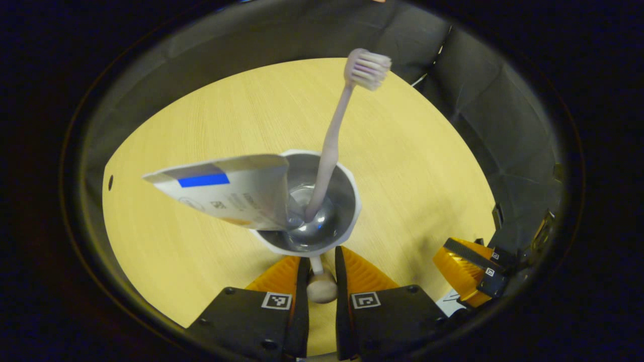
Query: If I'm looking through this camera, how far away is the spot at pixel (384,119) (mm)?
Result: Maybe 346 millimetres.
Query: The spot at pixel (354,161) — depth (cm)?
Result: That's 29.1 centimetres.
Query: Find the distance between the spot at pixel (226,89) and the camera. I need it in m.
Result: I'd estimate 0.327 metres.
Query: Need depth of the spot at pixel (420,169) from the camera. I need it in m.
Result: Approximately 0.310 metres.
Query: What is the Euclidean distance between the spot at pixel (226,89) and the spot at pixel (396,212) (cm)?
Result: Somewhere around 55.8 centimetres.
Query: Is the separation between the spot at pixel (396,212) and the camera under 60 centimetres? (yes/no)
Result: yes
